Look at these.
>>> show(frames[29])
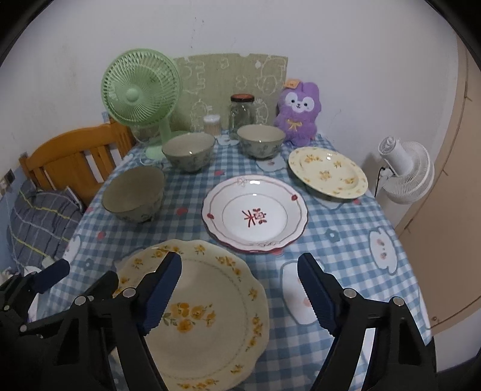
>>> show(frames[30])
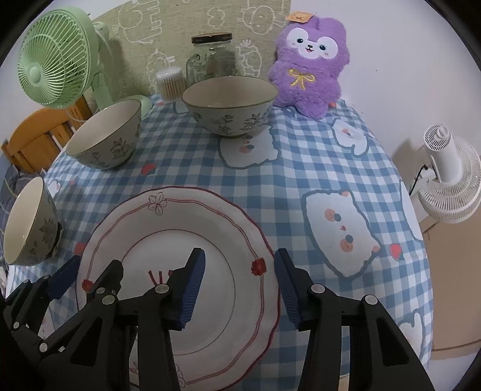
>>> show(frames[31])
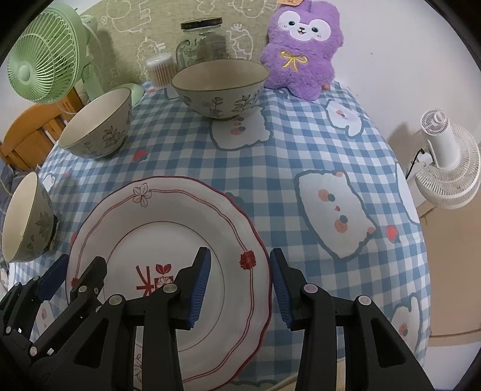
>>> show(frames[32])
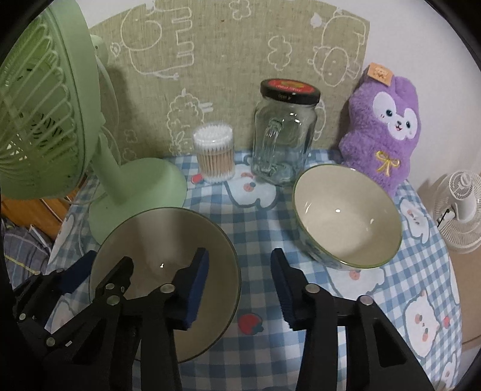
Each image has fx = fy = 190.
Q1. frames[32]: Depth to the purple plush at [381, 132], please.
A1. About 18.6 cm.

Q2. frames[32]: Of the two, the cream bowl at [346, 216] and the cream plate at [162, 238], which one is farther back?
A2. The cream bowl.

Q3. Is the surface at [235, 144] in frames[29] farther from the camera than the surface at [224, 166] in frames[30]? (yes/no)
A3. Yes.

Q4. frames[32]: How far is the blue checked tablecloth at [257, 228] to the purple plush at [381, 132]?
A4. About 22.0 cm.

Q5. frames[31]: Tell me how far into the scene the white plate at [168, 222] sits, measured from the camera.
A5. About 15.8 cm.

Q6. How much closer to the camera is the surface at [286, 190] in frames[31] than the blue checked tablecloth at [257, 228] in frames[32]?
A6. 3.6 cm.

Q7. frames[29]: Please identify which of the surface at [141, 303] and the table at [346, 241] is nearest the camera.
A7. The surface at [141, 303].

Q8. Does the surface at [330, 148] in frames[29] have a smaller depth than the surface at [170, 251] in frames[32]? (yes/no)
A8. No.

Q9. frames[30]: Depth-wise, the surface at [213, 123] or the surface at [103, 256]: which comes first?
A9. The surface at [103, 256].

